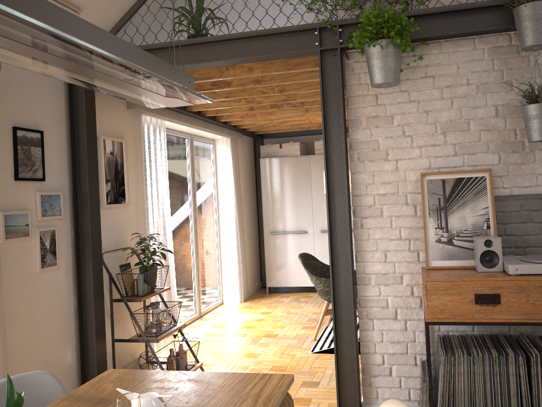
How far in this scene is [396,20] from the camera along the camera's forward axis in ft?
9.83

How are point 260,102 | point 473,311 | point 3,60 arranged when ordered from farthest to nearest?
point 260,102 → point 473,311 → point 3,60

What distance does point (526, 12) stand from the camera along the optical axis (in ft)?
9.27

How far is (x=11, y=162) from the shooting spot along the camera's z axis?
327cm

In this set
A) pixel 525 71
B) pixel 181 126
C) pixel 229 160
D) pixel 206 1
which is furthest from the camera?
pixel 229 160

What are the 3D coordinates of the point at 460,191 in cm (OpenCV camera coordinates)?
(113, -7, 313)

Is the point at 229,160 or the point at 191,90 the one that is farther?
the point at 229,160

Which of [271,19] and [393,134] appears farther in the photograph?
[271,19]

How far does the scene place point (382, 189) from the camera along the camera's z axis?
331cm

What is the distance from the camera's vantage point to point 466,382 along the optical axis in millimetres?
2793

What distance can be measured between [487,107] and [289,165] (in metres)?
4.70

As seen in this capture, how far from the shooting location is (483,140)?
3.14 m

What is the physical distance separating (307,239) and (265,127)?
5.64 ft

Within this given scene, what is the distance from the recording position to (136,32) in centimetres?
369

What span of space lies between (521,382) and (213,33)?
146 inches

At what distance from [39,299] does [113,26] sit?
1.92 metres

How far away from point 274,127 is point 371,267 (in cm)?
438

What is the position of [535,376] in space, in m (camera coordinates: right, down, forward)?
(1.35, 0.89, 2.70)

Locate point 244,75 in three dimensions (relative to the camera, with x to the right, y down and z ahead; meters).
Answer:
(-0.21, -0.99, 4.05)

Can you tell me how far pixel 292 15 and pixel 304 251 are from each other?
3.43 meters

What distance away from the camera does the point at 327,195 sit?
10.8ft

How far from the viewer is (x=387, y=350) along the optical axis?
3.33m

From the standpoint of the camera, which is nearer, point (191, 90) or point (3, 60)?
point (3, 60)
